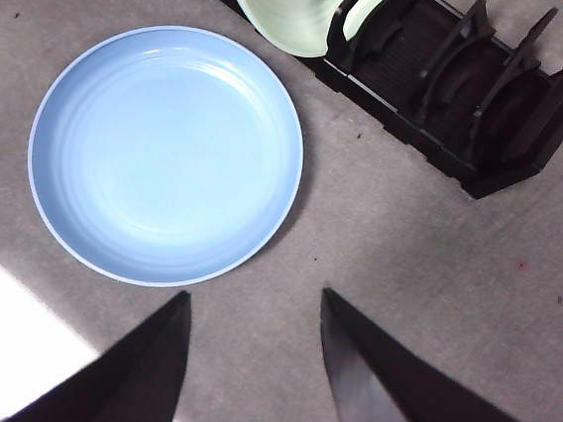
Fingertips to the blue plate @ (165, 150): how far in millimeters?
Around 250 millimeters, I'd say.
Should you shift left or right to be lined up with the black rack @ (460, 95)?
Should be right.
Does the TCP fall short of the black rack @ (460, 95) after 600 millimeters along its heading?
no
